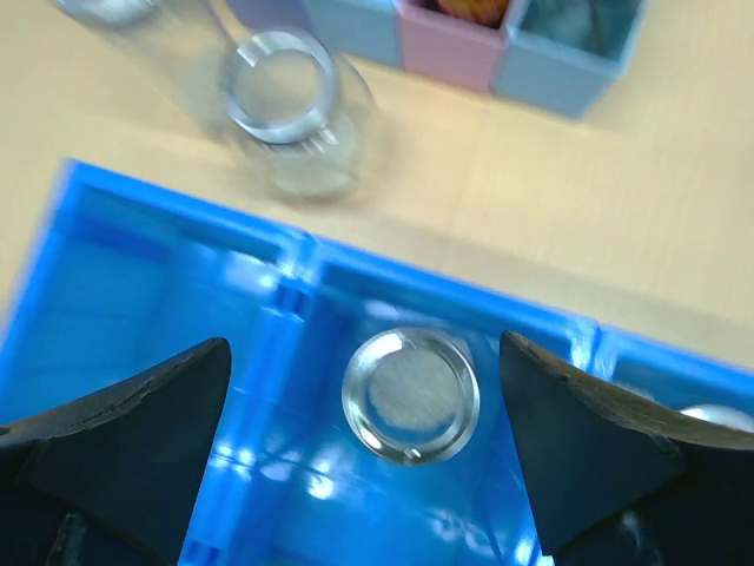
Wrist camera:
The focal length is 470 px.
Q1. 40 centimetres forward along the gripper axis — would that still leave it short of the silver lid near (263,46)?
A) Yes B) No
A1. B

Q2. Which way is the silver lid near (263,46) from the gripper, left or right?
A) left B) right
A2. A

